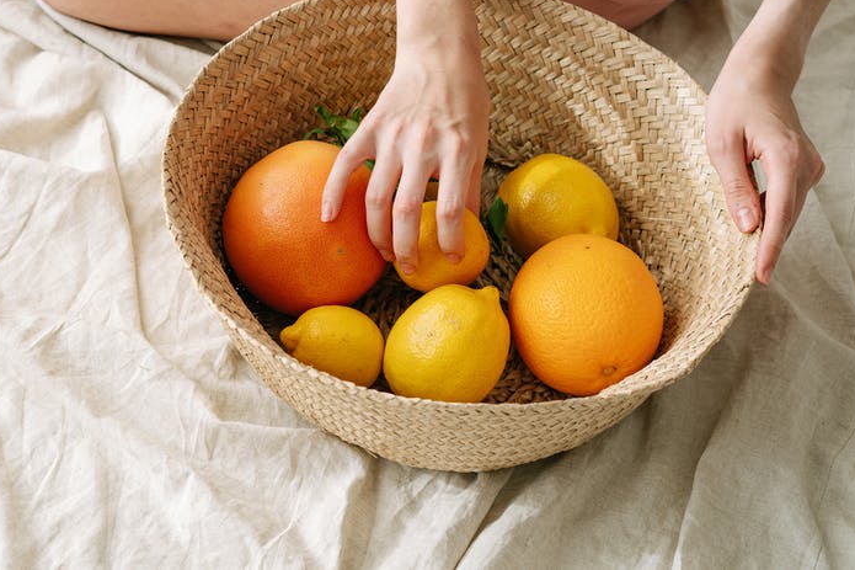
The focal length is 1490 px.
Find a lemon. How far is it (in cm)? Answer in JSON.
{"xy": [448, 346], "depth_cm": 80.3}
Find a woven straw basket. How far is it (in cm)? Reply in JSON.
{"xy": [530, 115], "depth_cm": 100.7}
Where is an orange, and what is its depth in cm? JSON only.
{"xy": [299, 233], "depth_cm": 84.9}
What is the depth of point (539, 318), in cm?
83.4
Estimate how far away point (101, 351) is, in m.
0.929
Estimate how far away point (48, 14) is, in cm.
114.2
